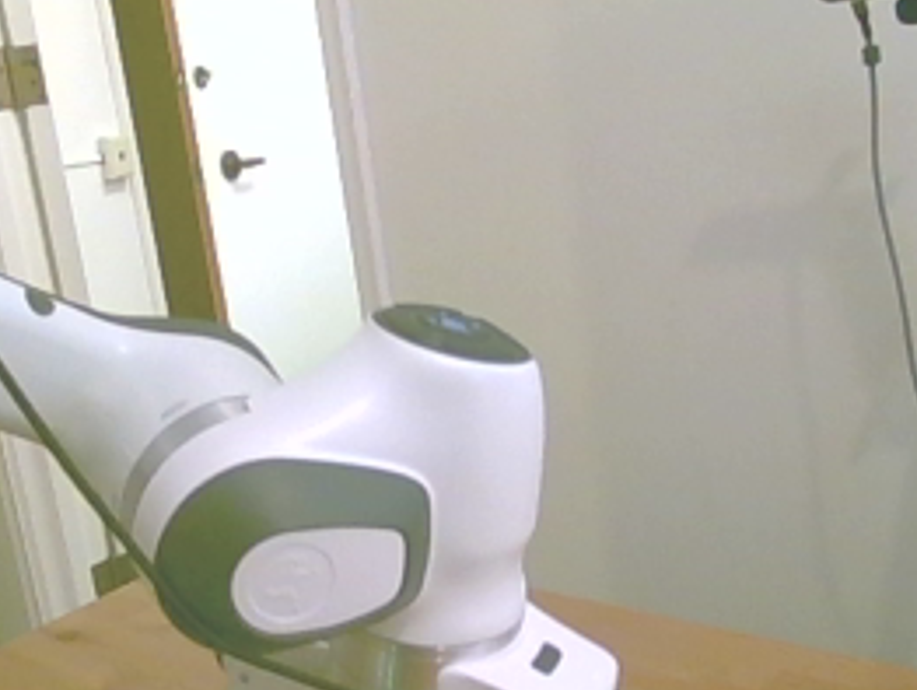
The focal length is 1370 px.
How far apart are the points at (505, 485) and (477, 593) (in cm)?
5.1
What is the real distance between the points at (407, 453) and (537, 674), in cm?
12.5
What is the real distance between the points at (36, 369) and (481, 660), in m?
0.222
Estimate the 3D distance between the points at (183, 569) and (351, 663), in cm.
11.7
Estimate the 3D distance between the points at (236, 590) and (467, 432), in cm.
10.8
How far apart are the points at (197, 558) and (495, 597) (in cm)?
13.8
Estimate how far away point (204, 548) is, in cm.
49.6
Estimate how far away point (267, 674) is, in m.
0.636
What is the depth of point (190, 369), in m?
0.570
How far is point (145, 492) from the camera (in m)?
0.519
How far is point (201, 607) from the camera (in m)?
0.505
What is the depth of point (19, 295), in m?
0.555
